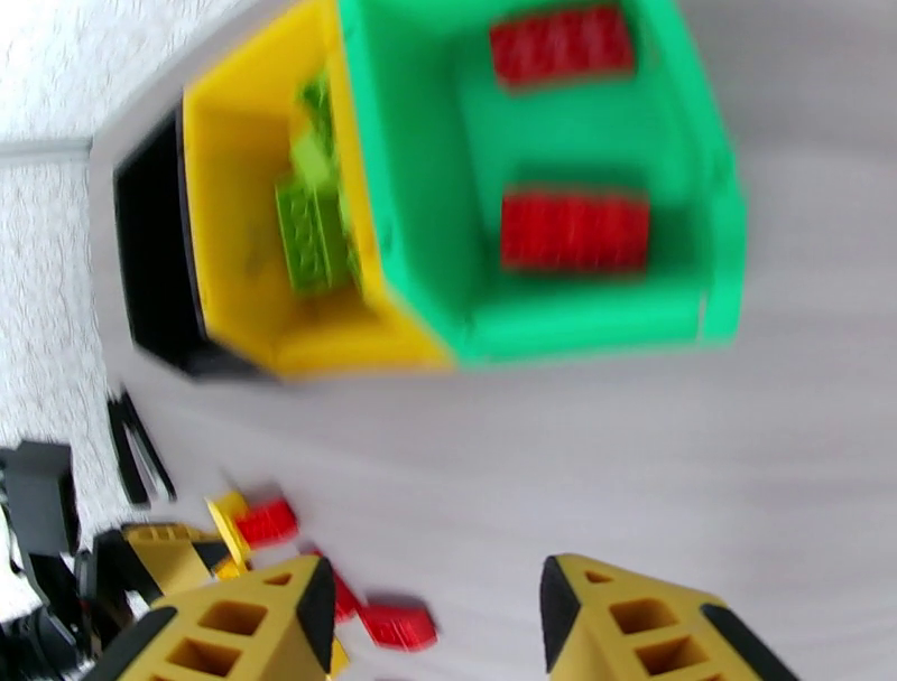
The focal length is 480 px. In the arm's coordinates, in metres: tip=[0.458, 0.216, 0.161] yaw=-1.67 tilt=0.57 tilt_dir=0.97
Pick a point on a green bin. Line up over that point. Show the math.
Green bin: at (583, 324)
Going straight down, the gripper lands at: (603, 390)
Error right in the picture ≈ -0.002 m
Error up in the picture ≈ 0.038 m
Picture right, in the arm's axes = (cos(yaw), sin(yaw)) = (cos(-1.67), sin(-1.67)) = (-0.099, -0.995)
Picture up, in the arm's axes = (-sin(yaw), cos(yaw)) = (0.995, -0.099)
Move = error right × picture right + error up × picture up = -0.002 × (-0.099, -0.995) + 0.038 × (0.995, -0.099) = (0.038, -0.002) m
New position = tip + move = (0.458, 0.216) + (0.038, -0.002) = (0.496, 0.214) m
Length of the move = √(0.038² + (-0.002)²) = 0.038 m
Already lined up (within 0.02 m)? 0.038 ≥ 0.02, so no
